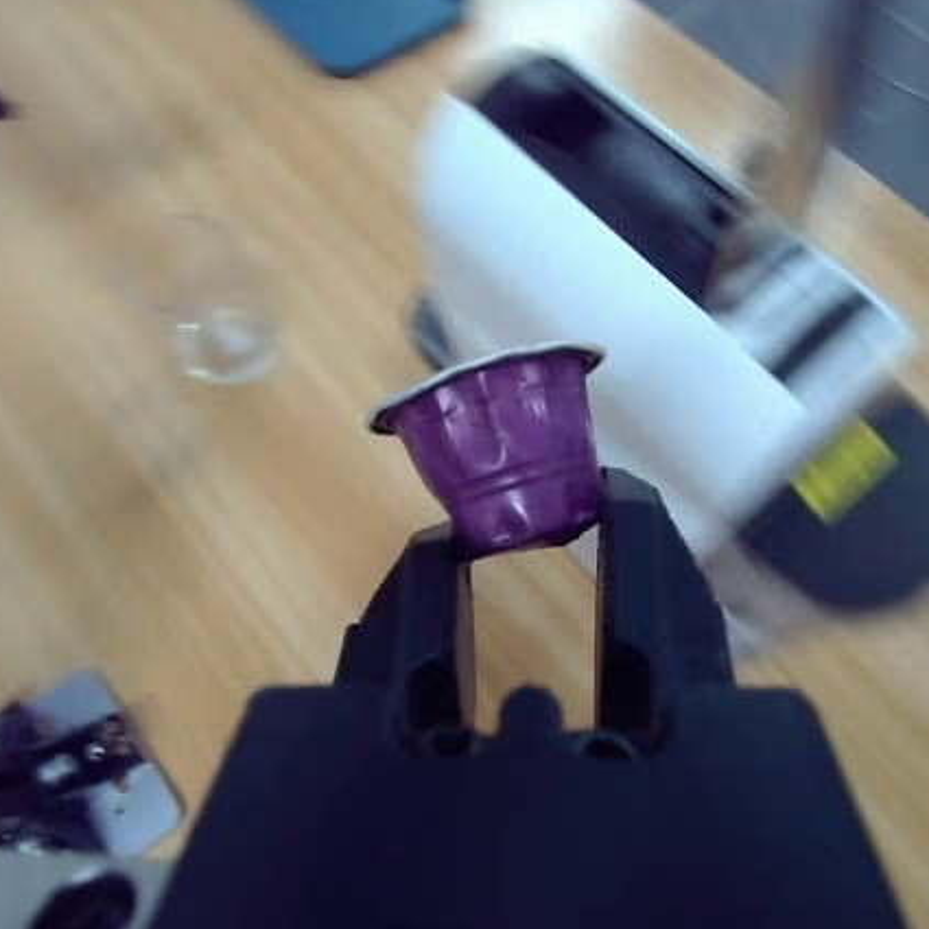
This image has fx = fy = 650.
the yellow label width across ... 2.3 cm
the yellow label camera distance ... 26.3 cm
